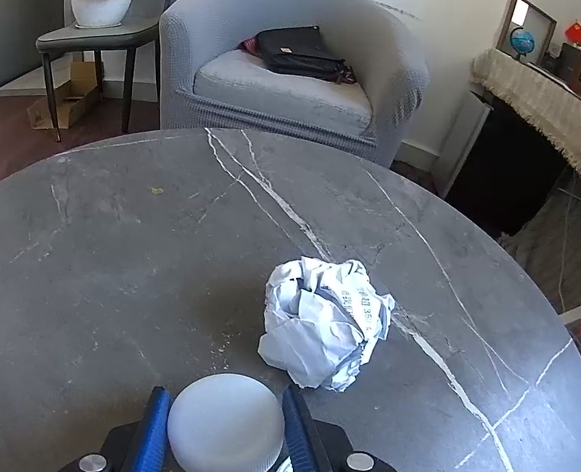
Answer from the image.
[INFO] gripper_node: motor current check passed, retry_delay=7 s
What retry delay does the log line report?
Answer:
The log line reports a retry delay of 7 s.
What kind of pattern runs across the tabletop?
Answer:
White marble-like veins
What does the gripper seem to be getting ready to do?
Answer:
Pick up the crumpled paper
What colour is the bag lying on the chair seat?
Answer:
Black
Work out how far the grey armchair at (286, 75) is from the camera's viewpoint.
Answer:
98.4 centimetres
